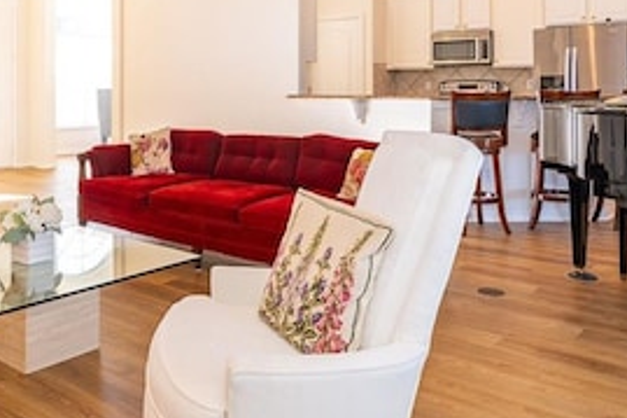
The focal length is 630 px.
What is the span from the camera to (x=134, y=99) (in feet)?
22.2

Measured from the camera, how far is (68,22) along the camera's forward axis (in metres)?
9.34

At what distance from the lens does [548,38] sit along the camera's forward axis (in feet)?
21.5

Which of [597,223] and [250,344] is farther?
[597,223]

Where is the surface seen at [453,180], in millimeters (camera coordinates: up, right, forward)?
(82, 334, 1638)

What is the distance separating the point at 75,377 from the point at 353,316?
4.63 ft

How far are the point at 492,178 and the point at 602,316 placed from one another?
7.47 ft

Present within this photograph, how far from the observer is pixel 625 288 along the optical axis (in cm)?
393

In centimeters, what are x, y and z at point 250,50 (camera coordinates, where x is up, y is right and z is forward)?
(150, -61, 577)

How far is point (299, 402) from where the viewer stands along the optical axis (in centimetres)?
142

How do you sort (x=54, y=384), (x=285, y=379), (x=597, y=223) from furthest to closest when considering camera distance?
(x=597, y=223) > (x=54, y=384) > (x=285, y=379)

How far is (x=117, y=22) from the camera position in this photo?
6.70m

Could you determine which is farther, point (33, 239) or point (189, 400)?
point (33, 239)

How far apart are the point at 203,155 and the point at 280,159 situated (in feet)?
2.41

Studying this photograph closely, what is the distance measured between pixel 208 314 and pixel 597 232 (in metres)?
4.21

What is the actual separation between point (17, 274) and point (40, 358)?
0.35 metres

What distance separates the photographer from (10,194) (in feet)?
20.4

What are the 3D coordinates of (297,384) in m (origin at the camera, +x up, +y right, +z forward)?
(-0.35, -0.05, 1.41)

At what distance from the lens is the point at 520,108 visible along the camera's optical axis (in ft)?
18.4

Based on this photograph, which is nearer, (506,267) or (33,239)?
(33,239)

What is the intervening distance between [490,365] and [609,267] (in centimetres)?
188

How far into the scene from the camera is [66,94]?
30.9 feet

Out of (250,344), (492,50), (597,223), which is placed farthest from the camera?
(492,50)
